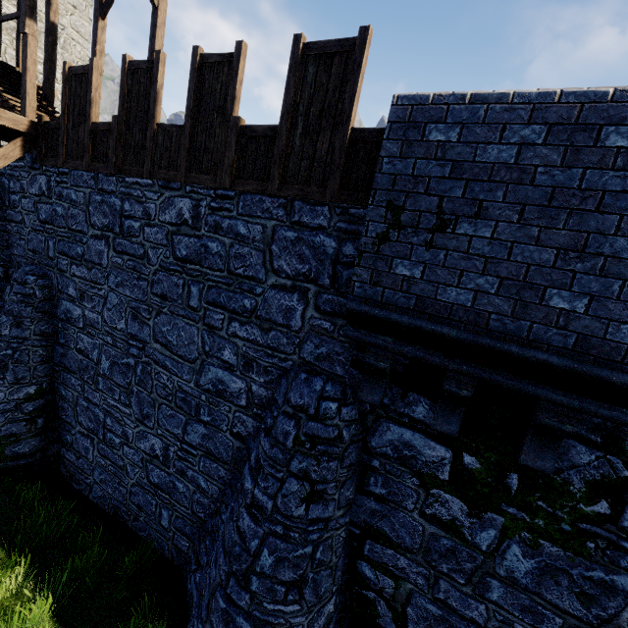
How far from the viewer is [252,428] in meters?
5.58

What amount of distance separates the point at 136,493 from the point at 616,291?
9231 millimetres

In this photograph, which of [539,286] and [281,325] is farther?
[281,325]

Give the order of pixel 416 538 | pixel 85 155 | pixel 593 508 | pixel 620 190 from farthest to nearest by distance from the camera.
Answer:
pixel 85 155 > pixel 416 538 > pixel 593 508 > pixel 620 190

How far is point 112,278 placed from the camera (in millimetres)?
6969

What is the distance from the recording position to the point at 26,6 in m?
8.89

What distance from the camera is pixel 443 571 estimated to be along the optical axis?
14.2 feet

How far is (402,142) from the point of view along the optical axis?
363 centimetres

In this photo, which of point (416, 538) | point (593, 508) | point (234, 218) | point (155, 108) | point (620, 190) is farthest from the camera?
point (155, 108)

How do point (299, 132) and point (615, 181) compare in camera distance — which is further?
point (299, 132)

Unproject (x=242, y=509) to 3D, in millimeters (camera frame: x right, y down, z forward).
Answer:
(-1042, 2866, 4598)

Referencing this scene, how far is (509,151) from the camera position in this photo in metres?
3.19

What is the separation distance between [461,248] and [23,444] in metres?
10.9

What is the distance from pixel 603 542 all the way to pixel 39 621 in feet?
26.8

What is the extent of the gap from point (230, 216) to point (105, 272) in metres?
3.72

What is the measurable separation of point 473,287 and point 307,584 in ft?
14.4

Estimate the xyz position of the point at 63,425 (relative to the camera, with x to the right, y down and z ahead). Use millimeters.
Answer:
(-6731, 2990, 8430)

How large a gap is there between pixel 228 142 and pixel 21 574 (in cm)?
821

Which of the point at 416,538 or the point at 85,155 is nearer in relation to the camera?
the point at 416,538

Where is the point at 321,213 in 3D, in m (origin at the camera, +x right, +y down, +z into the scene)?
(0.11, -1.49, 4.66)

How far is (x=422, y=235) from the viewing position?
3.62m

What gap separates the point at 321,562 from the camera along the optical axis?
427cm

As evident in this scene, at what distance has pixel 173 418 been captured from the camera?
21.3 feet
